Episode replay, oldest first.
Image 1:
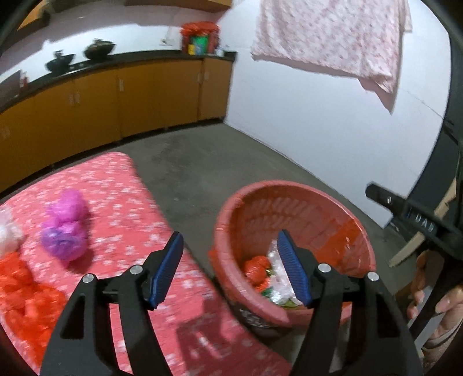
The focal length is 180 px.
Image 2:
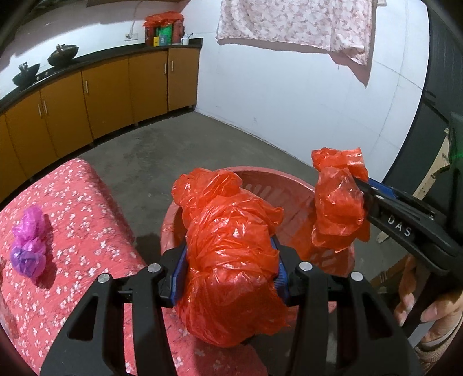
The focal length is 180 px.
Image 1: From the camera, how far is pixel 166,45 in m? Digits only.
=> 1.410
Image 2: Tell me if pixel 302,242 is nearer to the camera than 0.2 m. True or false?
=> false
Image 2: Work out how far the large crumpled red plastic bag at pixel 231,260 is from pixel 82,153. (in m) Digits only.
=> 1.670
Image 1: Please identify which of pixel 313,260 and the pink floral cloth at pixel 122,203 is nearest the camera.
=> pixel 313,260
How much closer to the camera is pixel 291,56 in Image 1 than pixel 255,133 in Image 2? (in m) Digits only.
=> 0.467
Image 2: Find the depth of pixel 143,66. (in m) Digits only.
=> 1.111
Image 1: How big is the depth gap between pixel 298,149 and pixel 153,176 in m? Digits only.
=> 0.280
